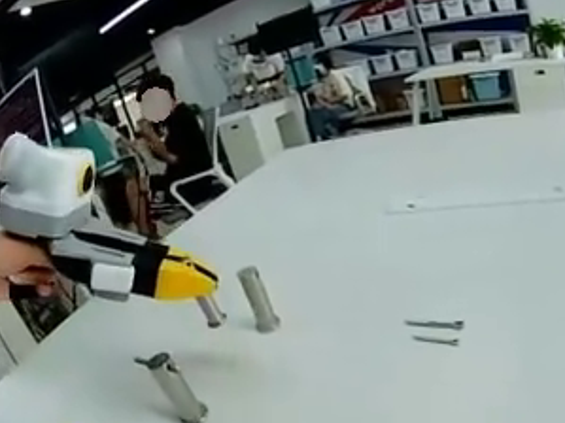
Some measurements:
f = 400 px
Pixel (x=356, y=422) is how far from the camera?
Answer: 240mm
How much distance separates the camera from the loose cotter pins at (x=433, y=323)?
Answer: 309mm
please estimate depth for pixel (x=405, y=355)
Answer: 285mm
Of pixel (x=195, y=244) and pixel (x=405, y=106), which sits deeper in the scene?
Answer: pixel (x=405, y=106)
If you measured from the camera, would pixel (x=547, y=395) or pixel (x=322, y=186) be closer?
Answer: pixel (x=547, y=395)
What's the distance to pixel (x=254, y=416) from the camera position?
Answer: 273mm
